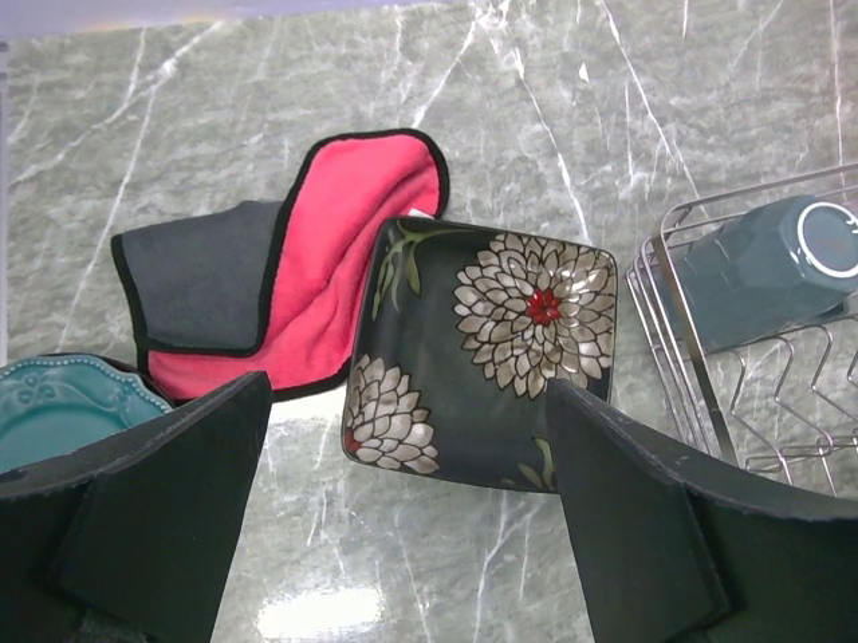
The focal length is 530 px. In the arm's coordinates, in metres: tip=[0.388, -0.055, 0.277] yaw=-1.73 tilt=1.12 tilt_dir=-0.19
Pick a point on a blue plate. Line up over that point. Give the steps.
Blue plate: pixel (67, 402)
Spot straight below the gripper: (398, 428)
Error right in the image ≈ -0.238 m
Error up in the image ≈ 0.014 m
Image right, in the arm's axes = (cos(yaw), sin(yaw)) = (cos(-1.73), sin(-1.73)) = (-0.159, -0.987)
Image up, in the arm's axes = (-sin(yaw), cos(yaw)) = (0.987, -0.159)
Move = error right × image right + error up × image up = -0.238 × (-0.159, -0.987) + 0.014 × (0.987, -0.159) = (0.052, 0.233) m
Goal = tip + move = (0.388, -0.055) + (0.052, 0.233) = (0.440, 0.178) m
Length of the move = √(0.052² + 0.233²) = 0.239 m
Lined up before moving (within 0.02 m)? 0.239 ≥ 0.02, so no
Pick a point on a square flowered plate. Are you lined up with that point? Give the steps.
Square flowered plate: pixel (477, 314)
Spot straight below the gripper: (398, 428)
Error right in the image ≈ 0.060 m
Error up in the image ≈ 0.090 m
Image right, in the arm's axes = (cos(yaw), sin(yaw)) = (cos(-1.73), sin(-1.73)) = (-0.159, -0.987)
Image up, in the arm's axes = (-sin(yaw), cos(yaw)) = (0.987, -0.159)
Move = error right × image right + error up × image up = 0.060 × (-0.159, -0.987) + 0.090 × (0.987, -0.159) = (0.079, -0.074) m
Goal = tip + move = (0.388, -0.055) + (0.079, -0.074) = (0.467, -0.129) m
Length of the move = √(0.079² + (-0.074)²) = 0.108 m
Lined up (within 0.02 m)? 0.108 ≥ 0.02, so no
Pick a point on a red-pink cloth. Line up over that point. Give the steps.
Red-pink cloth: pixel (365, 180)
Spot straight below the gripper: (398, 428)
Error right in the image ≈ -0.032 m
Error up in the image ≈ 0.190 m
Image right, in the arm's axes = (cos(yaw), sin(yaw)) = (cos(-1.73), sin(-1.73)) = (-0.159, -0.987)
Image up, in the arm's axes = (-sin(yaw), cos(yaw)) = (0.987, -0.159)
Move = error right × image right + error up × image up = -0.032 × (-0.159, -0.987) + 0.190 × (0.987, -0.159) = (0.193, 0.001) m
Goal = tip + move = (0.388, -0.055) + (0.193, 0.001) = (0.581, -0.054) m
Length of the move = √(0.193² + 0.001²) = 0.193 m
Lined up before moving (within 0.02 m)? 0.193 ≥ 0.02, so no
